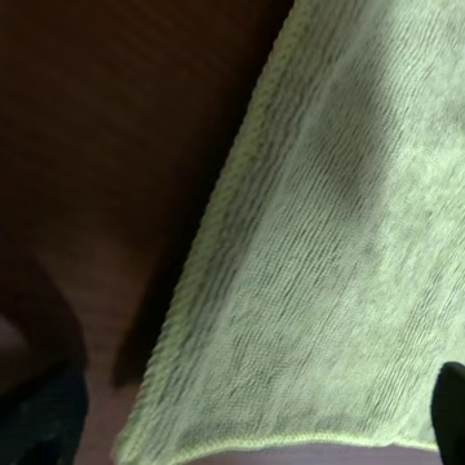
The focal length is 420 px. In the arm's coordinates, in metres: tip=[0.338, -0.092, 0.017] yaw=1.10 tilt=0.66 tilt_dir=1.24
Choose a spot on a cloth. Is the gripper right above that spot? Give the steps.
Cloth: at (430, 144)
Spot straight below the gripper: (196, 332)
Offset right in the image ≈ 0.103 m
Offset up in the image ≈ 0.041 m
Image right, in the arm's axes = (cos(yaw), sin(yaw)) = (cos(1.10), sin(1.10)) = (0.454, 0.891)
Image up, in the arm's axes = (-sin(yaw), cos(yaw)) = (-0.891, 0.454)
Move = offset right × image right + offset up × image up = 0.103 × (0.454, 0.891) + 0.041 × (-0.891, 0.454) = (0.010, 0.110) m
New position = tip + move = (0.338, -0.092) + (0.010, 0.110) = (0.348, 0.018) m
Distance to move = √(0.010² + 0.110²) = 0.110 m
Lined up (within 0.02 m)? 0.110 ≥ 0.02, so no
